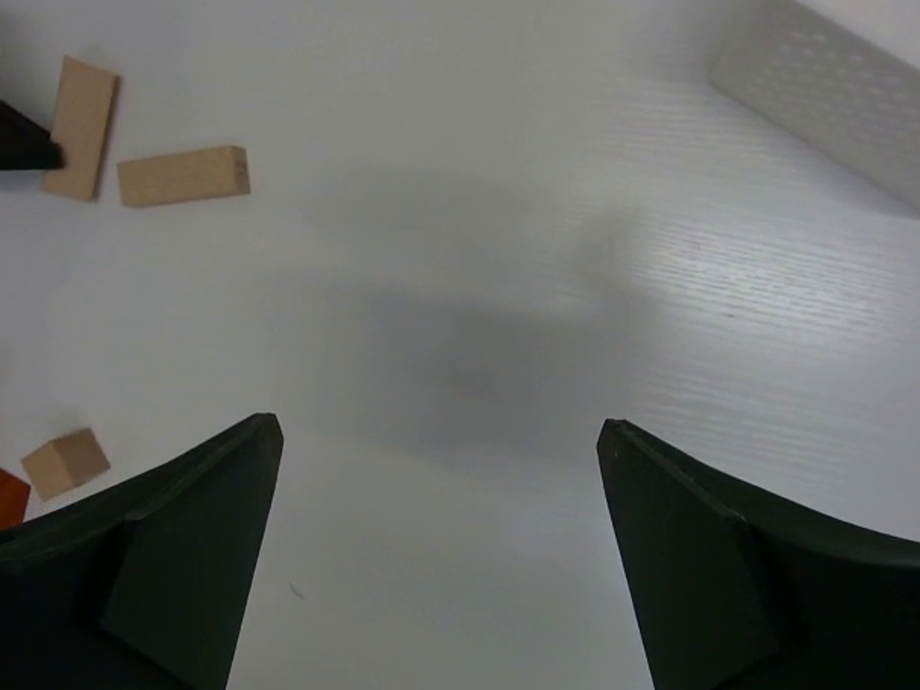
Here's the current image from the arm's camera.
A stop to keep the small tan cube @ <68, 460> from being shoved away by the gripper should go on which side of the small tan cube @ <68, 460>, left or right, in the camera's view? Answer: Left
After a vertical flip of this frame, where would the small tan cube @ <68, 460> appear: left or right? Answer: Left
